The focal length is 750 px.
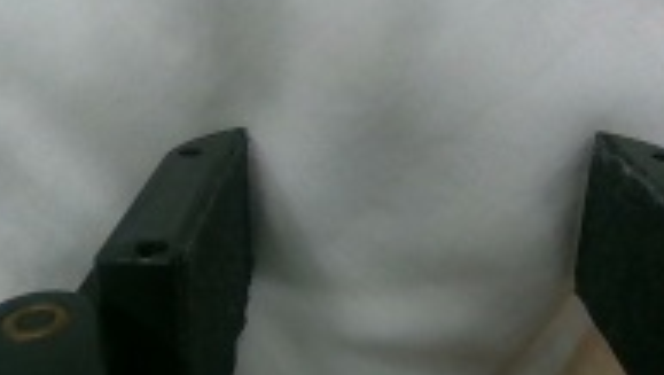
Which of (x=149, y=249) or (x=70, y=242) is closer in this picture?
(x=149, y=249)

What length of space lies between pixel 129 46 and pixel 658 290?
3.19 inches

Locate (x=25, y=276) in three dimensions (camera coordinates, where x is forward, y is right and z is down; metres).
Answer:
(0.101, -0.041, 0.012)

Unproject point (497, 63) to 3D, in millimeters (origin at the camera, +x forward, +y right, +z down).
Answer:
(117, 26, -20)

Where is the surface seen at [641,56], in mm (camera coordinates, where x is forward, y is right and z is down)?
(122, 51, -22)

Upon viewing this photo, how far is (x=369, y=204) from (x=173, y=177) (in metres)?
0.032

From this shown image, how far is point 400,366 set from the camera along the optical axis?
10.3 cm

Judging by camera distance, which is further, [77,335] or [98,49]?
[98,49]

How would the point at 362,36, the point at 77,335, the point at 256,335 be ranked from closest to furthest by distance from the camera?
the point at 77,335
the point at 256,335
the point at 362,36

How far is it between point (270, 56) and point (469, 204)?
3.9 cm

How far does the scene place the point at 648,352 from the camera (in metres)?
0.084

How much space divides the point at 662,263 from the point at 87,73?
83 millimetres

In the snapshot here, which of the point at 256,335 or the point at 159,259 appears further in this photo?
the point at 256,335

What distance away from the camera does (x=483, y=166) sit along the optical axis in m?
0.111

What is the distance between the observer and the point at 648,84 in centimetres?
12.0

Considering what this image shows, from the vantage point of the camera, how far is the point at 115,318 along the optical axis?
0.241 feet

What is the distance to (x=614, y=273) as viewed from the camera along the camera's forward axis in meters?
0.094

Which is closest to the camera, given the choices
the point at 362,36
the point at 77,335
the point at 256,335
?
the point at 77,335

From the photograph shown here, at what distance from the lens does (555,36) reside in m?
0.121

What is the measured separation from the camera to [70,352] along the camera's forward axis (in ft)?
0.214

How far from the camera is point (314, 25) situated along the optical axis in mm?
122

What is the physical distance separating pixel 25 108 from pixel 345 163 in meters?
0.048

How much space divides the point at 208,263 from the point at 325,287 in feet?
0.099
